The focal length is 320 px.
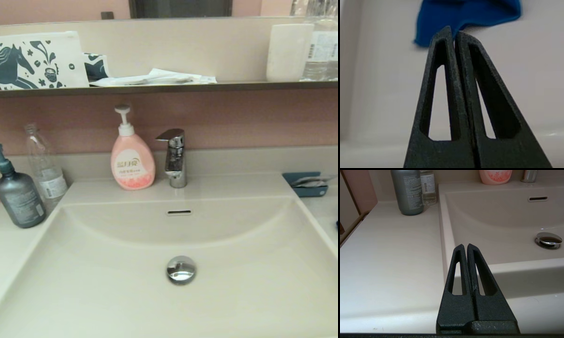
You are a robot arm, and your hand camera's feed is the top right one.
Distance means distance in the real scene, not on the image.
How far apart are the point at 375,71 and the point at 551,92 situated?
0.166 m

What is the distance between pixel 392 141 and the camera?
0.262m

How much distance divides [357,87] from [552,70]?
185 mm

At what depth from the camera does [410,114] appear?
27.9cm

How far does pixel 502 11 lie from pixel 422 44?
3.93 inches

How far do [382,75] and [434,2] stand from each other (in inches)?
4.58

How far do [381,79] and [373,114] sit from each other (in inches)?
1.58

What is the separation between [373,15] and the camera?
0.366 m

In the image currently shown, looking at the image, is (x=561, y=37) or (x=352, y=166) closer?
(x=352, y=166)

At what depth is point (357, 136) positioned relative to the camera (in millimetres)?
266

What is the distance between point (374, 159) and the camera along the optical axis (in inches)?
9.95

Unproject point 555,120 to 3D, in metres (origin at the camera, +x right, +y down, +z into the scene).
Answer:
(0.087, 0.030, 0.280)

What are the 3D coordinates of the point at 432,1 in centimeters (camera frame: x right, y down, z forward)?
(-2.3, -9.7, 37.0)

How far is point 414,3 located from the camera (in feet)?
1.242

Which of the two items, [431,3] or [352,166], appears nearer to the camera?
[352,166]

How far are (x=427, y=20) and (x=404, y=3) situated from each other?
1.93 inches

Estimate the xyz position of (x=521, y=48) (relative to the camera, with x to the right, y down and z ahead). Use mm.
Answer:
(70, -36, 329)

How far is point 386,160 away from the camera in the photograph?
25.3 cm

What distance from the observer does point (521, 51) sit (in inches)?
12.89

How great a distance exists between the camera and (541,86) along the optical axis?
0.989 feet
